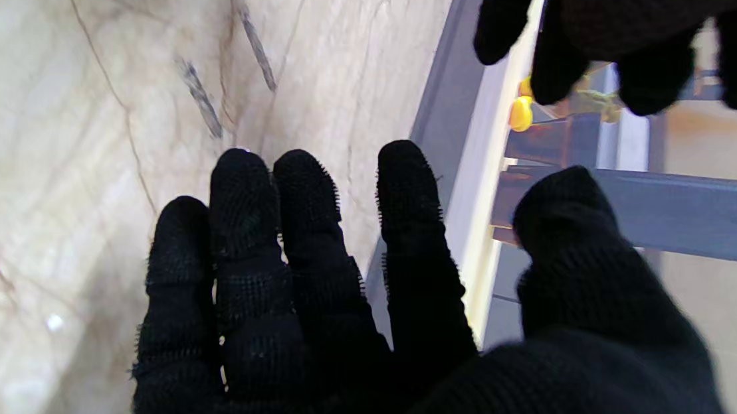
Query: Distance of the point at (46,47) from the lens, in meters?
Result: Approx. 0.113 meters.
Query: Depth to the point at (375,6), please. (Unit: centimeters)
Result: Approx. 35.7 centimeters.
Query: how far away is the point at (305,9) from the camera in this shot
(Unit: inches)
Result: Approx. 9.8 inches.
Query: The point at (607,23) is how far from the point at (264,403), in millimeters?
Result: Approx. 130 millimeters.
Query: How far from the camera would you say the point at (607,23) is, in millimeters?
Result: Approx. 103 millimeters.
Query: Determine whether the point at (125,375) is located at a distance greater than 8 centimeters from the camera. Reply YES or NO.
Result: YES.
